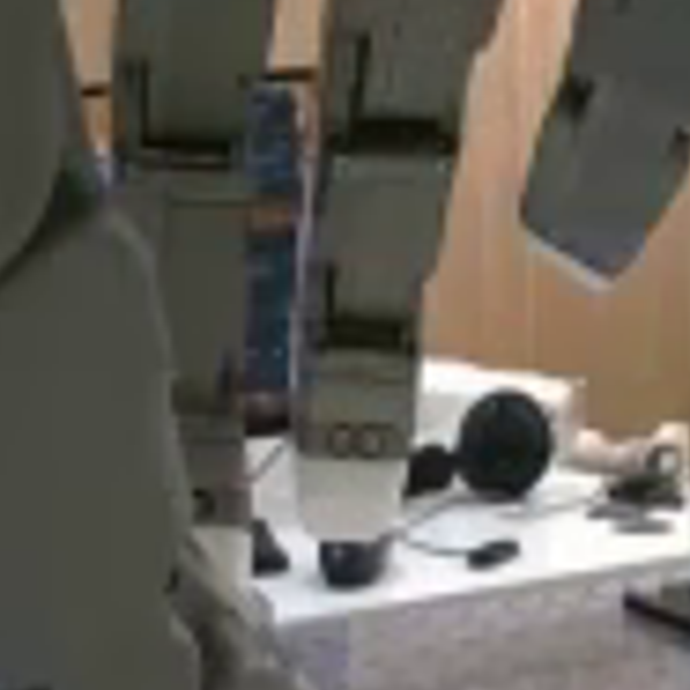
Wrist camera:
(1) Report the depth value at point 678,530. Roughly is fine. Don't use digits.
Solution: One hundred four centimetres.
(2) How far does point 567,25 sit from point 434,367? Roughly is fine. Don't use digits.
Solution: Two hundred three centimetres.
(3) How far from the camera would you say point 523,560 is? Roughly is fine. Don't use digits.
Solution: Ninety-six centimetres.
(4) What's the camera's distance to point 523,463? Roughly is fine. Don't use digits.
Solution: One hundred twenty-two centimetres.
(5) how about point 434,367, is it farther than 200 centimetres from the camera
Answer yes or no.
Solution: No.
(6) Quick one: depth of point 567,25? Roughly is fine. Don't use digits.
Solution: Three hundred nineteen centimetres.
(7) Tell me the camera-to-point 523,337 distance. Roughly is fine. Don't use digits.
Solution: Three hundred nine centimetres.
